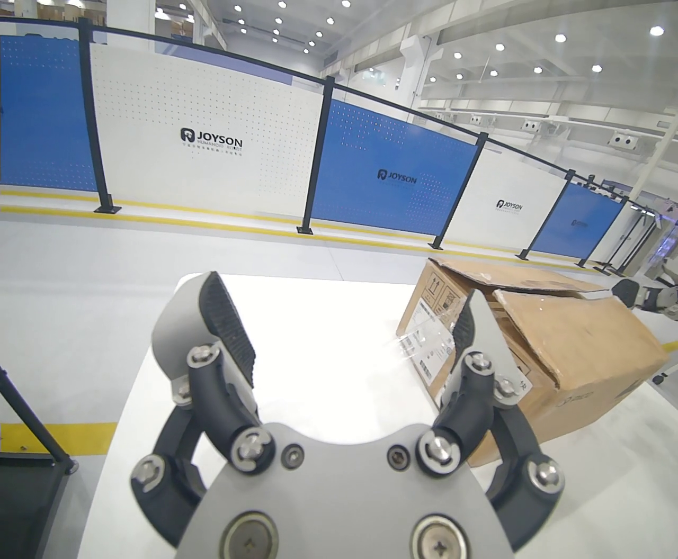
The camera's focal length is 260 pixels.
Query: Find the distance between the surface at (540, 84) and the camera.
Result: It's roughly 545.7 centimeters from the lens.
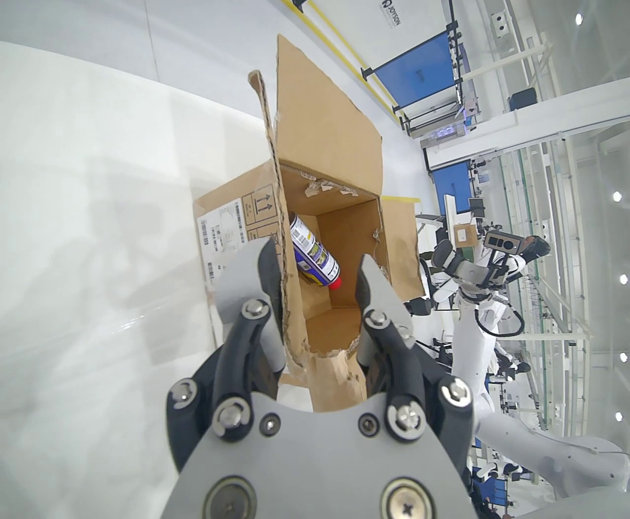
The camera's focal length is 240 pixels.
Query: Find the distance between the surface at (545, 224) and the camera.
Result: It's roughly 597.3 centimeters from the lens.
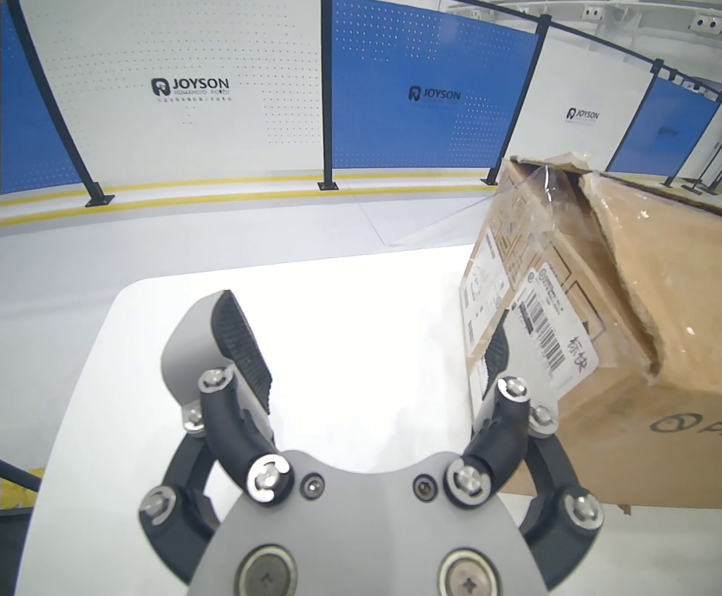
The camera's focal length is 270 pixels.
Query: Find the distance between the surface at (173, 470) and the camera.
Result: It's roughly 7.1 centimeters from the lens.
